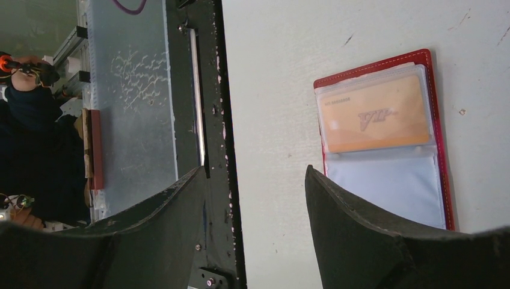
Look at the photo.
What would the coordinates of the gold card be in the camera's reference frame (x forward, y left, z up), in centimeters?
(22.6, -10.3, 2.4)
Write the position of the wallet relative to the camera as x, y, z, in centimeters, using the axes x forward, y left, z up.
(22.4, -10.8, 0.9)
